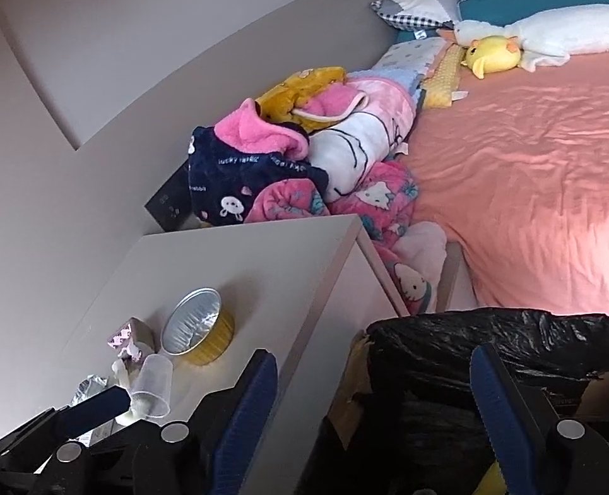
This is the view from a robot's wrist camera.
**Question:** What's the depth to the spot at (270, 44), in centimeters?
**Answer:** 102 centimetres

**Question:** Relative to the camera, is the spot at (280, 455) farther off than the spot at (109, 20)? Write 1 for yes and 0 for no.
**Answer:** 0

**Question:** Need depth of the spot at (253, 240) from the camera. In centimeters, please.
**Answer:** 49 centimetres

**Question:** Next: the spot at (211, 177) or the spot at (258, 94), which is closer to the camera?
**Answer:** the spot at (211, 177)

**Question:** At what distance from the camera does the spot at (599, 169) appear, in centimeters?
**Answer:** 64 centimetres

